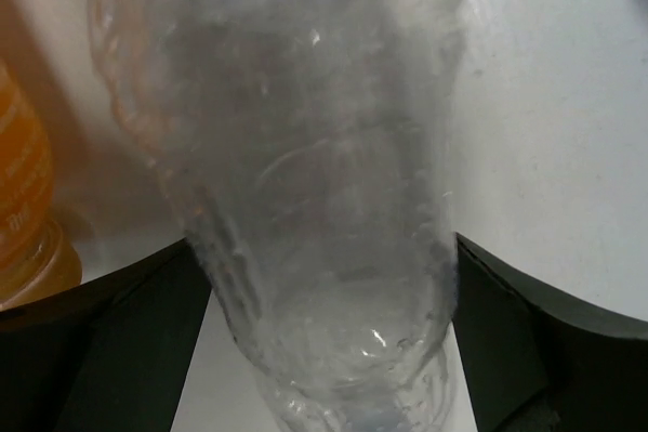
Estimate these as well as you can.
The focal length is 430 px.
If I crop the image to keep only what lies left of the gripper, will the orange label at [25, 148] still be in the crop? Yes.
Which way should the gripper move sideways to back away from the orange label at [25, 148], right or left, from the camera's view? Right.
